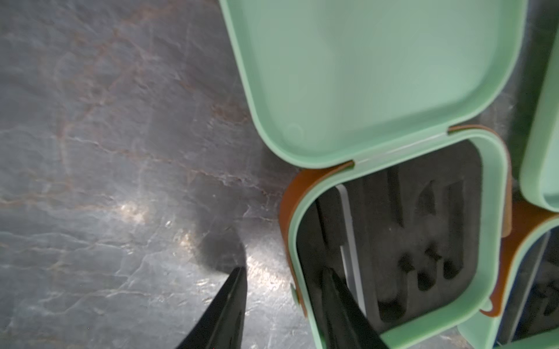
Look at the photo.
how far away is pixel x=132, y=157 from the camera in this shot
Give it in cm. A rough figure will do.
The range from the camera to pixel x=132, y=157 is 8 cm.
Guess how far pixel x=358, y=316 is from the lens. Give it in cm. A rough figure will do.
By my estimate, pixel x=358, y=316 is 7 cm from the camera.
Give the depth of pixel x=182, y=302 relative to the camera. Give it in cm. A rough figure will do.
Looking through the camera, pixel x=182, y=302 is about 10 cm away.
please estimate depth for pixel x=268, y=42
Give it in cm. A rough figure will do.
The depth of pixel x=268, y=42 is 7 cm.
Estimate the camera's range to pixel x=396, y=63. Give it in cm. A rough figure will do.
The distance from the camera to pixel x=396, y=63 is 8 cm.
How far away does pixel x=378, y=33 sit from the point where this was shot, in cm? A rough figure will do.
The z-distance from the camera to pixel x=378, y=33 is 7 cm.
